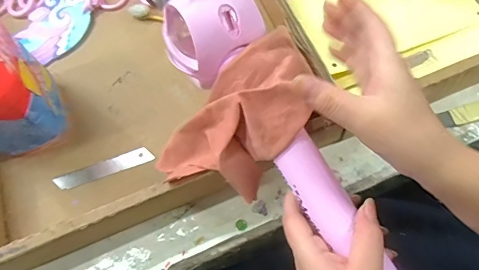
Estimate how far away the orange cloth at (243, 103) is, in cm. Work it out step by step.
Endpoints: (281, 25), (177, 178)
Physical size ≈ 15.6 cm
Size in the image = sqrt((281 - 177)^2 + (178 - 25)^2) = 185 px
Focal length ≈ 410 px
Depth = focal length * physical size / size in the image = 410 * 15.6 / 185 = 34.6 cm
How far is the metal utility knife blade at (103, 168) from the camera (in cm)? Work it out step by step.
Endpoints: (55, 185), (151, 152)
Physical size ≈ 10.3 cm
Size in the image = sqrt((151 - 55)^2 + (185 - 152)^2) = 102 px
Depth = focal length * physical size / size in the image = 410 * 10.3 / 102 = 41.4 cm
